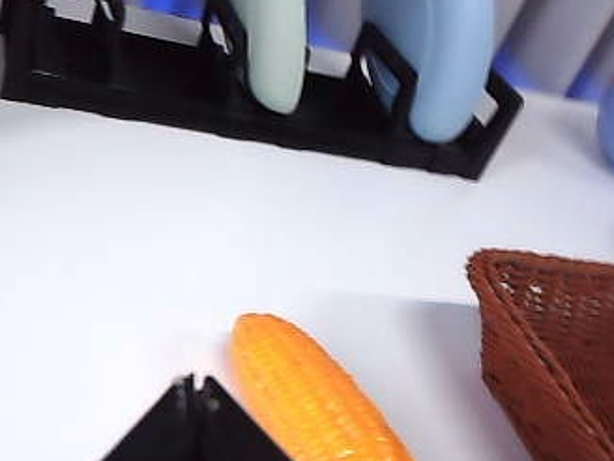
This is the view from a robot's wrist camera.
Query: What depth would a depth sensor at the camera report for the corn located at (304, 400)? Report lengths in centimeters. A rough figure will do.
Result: It's 37 cm away.
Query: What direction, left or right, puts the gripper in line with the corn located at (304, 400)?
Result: For the corn located at (304, 400), it's right.
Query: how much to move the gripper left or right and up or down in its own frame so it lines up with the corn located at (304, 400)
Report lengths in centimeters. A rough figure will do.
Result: Move the gripper 5 cm to the right and 13 cm down.
